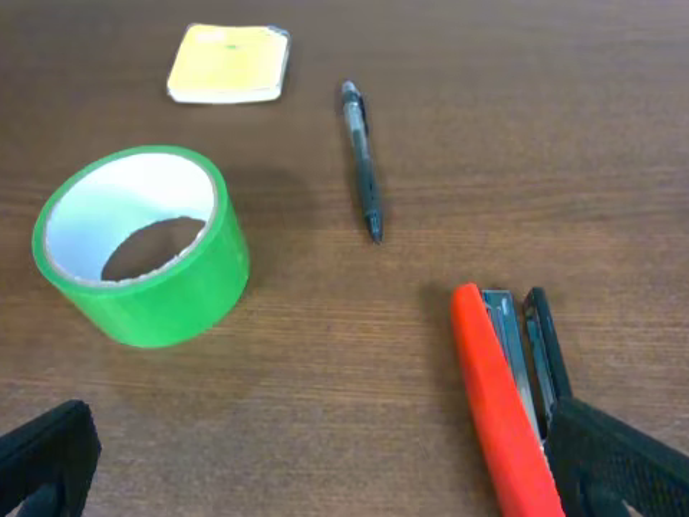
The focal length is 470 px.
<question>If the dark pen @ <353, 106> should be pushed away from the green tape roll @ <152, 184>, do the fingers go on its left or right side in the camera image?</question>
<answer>left</answer>
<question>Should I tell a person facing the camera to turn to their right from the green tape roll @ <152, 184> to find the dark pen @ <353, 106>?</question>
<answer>no</answer>
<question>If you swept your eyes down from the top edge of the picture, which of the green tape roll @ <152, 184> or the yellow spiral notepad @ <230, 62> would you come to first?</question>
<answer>the yellow spiral notepad</answer>
